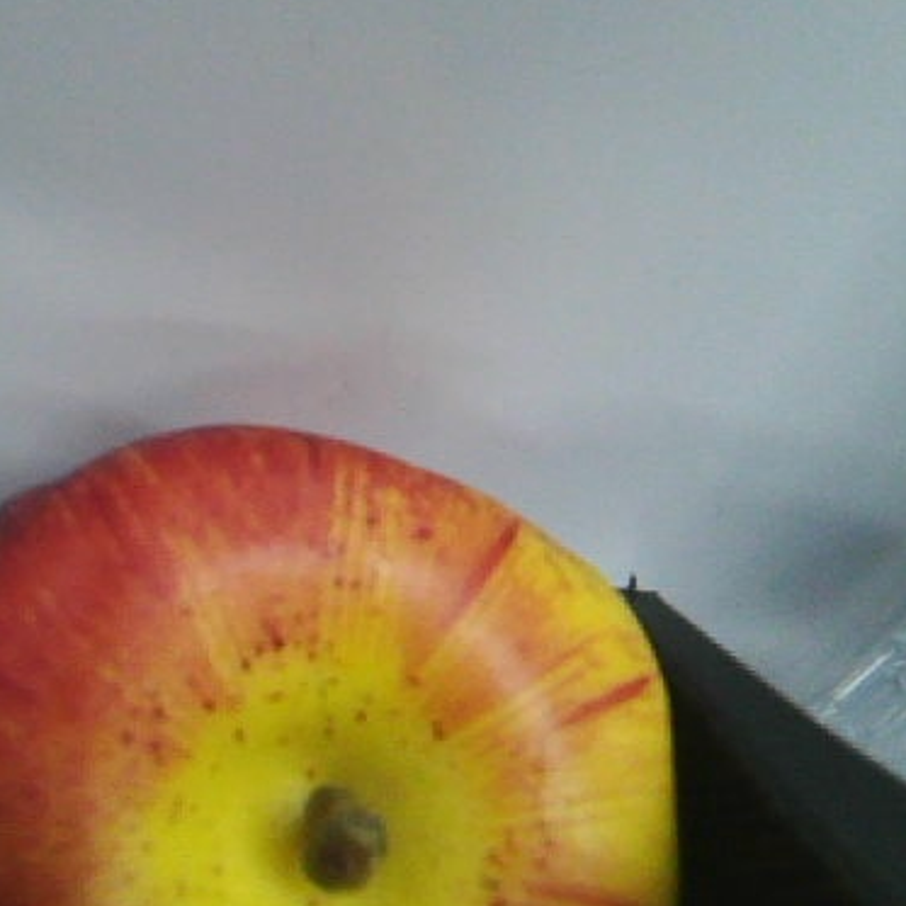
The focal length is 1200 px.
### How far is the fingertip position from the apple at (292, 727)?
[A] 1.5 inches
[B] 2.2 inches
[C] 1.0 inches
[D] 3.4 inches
[C]

